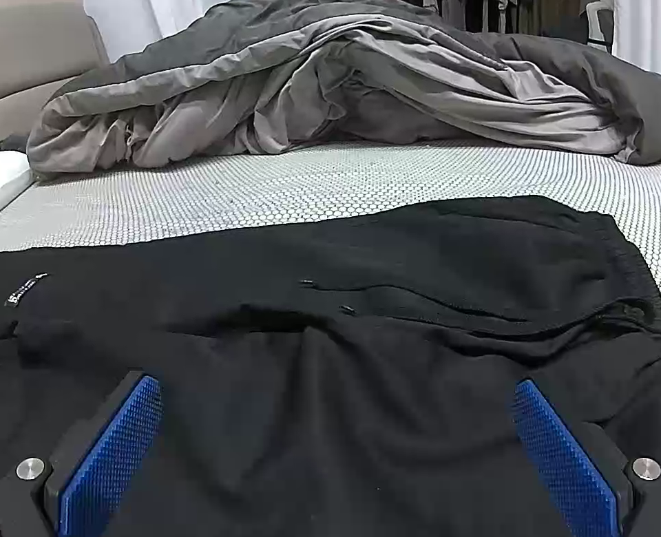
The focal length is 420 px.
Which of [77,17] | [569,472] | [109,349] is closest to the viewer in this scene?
[569,472]

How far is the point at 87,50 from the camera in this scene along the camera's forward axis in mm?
1487

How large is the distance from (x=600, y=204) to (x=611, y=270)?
0.240 metres

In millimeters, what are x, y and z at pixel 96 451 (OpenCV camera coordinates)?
(-49, 39, 73)

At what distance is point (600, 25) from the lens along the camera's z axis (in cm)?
154.4

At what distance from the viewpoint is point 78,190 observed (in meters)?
0.692

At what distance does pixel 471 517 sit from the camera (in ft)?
0.458

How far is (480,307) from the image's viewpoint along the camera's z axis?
27.0 centimetres

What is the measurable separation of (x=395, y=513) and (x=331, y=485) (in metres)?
0.029

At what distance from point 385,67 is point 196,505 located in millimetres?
655

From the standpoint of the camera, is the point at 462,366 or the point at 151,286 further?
the point at 151,286

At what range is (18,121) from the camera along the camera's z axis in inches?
44.84

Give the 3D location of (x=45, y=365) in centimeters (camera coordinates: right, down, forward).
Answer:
(-18.8, 6.6, 22.6)

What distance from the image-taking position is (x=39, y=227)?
1.923 feet

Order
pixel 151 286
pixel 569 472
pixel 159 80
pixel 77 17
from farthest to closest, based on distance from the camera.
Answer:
pixel 77 17
pixel 159 80
pixel 151 286
pixel 569 472

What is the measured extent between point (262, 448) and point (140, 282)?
0.257 meters

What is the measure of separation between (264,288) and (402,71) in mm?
473

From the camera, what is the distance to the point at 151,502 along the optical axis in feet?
0.493

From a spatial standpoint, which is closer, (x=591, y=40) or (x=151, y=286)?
(x=151, y=286)

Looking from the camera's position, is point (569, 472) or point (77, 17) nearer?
point (569, 472)

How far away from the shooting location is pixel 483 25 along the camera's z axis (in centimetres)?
278.8

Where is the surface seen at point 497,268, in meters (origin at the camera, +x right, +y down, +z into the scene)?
(0.127, 0.000, 0.303)

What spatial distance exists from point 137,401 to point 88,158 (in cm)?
81.3
